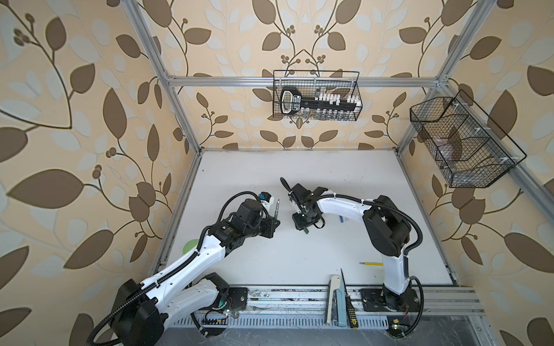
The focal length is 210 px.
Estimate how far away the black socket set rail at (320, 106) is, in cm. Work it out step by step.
Actual size ≈ 11.2 cm
Opposite edges: (317, 119), (322, 92)
Size in pixels = √((322 - 317)² + (119 - 92)²) = 27 px
Depth = focal length · actual size / size in pixels = 210 · 11.2 / 27 = 87.1 cm
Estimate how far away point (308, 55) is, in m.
0.860
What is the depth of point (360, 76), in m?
0.916
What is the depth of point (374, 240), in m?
0.523
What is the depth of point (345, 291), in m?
0.762
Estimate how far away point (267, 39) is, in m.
0.821
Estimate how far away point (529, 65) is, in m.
0.602
